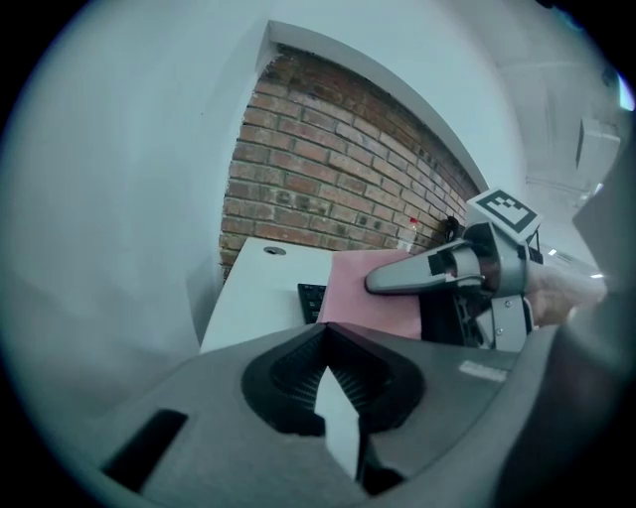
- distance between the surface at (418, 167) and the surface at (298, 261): 70.6 centimetres
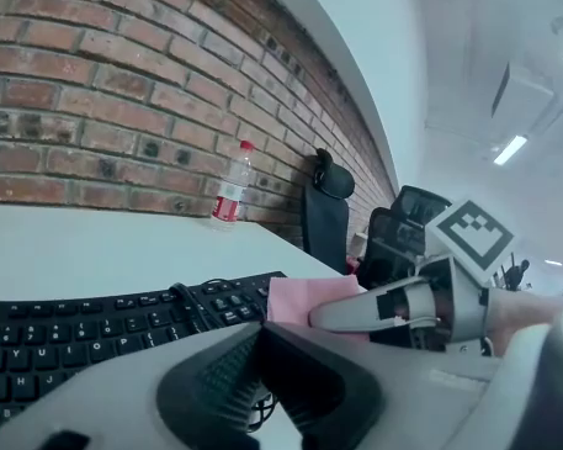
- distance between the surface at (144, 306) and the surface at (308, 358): 13.8 centimetres
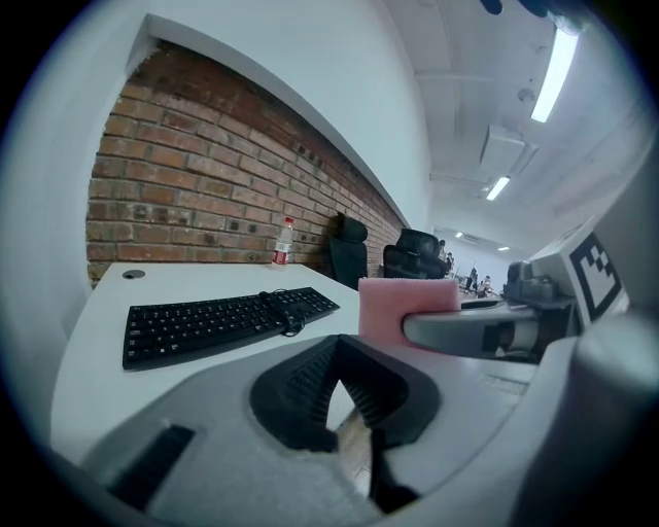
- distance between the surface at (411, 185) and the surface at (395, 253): 113.6 centimetres
